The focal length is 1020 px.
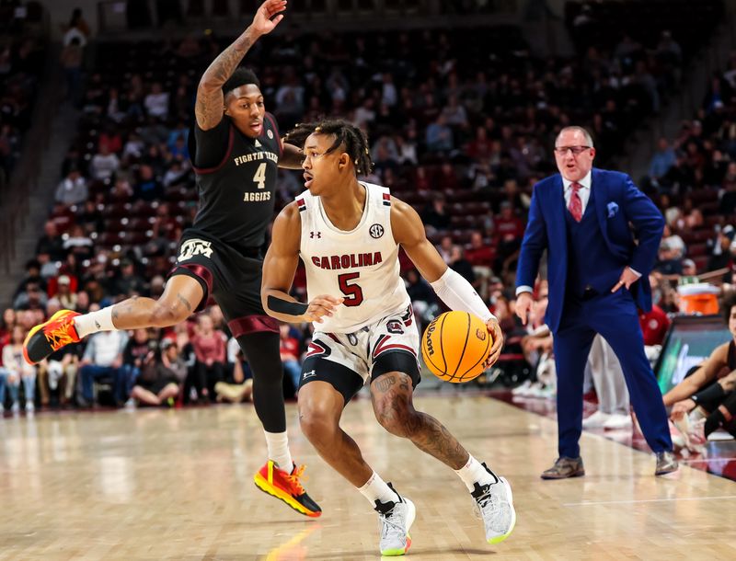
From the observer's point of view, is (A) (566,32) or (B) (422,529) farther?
(A) (566,32)

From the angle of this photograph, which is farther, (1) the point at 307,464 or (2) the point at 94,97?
(2) the point at 94,97

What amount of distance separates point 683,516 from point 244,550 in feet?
7.03

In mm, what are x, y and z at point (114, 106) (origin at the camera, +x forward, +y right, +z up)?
(21844, -5450, 3749)

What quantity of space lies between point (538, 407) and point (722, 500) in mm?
6454

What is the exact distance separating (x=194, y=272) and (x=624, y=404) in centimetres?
531

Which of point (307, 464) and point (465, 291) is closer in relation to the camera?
point (465, 291)

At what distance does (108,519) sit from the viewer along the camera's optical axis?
5602 millimetres

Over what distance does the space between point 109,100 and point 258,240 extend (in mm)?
17509

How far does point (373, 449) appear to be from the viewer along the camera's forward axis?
27.6 ft

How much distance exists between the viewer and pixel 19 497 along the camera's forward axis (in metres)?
6.53

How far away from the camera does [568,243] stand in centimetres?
650

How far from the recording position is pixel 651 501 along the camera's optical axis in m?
5.43

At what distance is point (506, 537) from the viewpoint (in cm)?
457

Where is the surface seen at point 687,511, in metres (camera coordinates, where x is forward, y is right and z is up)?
(5.11, 1.61, -1.16)

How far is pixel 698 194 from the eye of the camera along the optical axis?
16.9 metres

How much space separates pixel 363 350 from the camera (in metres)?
4.73

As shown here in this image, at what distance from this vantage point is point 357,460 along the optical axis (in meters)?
4.54

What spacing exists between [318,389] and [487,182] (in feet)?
48.5

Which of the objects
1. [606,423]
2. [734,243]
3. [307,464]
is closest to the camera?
[307,464]

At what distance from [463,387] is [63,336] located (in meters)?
10.6

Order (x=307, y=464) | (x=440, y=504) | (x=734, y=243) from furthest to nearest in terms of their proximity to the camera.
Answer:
1. (x=734, y=243)
2. (x=307, y=464)
3. (x=440, y=504)

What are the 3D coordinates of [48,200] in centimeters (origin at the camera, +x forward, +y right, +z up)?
(2106, -663, 165)
